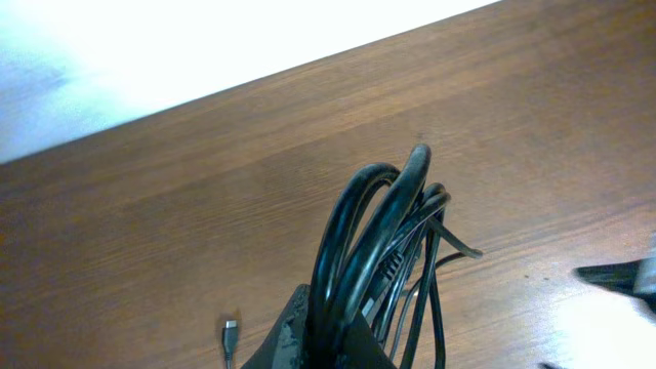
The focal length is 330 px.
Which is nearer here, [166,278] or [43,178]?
[166,278]

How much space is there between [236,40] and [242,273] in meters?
0.347

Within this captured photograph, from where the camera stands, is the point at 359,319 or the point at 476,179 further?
the point at 476,179

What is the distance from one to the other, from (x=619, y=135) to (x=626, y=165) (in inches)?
1.93

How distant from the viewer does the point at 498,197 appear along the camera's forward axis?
495mm

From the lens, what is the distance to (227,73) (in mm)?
555

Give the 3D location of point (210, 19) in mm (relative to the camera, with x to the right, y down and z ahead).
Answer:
(-161, -225, 451)

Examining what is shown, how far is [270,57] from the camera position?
1.815 feet

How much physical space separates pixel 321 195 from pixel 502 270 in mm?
281

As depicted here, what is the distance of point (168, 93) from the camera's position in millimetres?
554

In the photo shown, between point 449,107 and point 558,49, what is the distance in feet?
0.719

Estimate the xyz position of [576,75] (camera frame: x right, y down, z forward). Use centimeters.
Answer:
(41.0, -18.2, 54.4)

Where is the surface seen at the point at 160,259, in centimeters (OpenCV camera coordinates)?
(-25.7, 11.4, 50.5)

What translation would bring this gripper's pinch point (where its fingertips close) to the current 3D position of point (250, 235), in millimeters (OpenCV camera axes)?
(-118, 42, 411)

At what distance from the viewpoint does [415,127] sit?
538 millimetres

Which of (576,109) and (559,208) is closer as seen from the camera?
(559,208)

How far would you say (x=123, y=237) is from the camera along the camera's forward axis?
52.1 centimetres

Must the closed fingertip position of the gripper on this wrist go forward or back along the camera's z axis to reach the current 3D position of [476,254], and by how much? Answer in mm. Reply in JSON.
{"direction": "forward", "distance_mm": 374}

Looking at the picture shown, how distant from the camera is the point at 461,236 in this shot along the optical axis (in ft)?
1.581

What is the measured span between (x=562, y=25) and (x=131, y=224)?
2.624 ft

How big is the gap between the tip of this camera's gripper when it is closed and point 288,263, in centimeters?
40.6

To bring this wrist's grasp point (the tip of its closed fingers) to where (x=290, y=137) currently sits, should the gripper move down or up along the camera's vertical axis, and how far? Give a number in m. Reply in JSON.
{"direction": "up", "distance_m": 0.112}

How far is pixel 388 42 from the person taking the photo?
0.590 m

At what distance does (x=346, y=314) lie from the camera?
71 mm

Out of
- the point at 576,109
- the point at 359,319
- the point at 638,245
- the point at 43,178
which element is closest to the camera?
the point at 359,319

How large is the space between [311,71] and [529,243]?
1.445 feet

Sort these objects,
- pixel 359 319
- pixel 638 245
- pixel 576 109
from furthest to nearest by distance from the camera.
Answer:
pixel 576 109, pixel 638 245, pixel 359 319
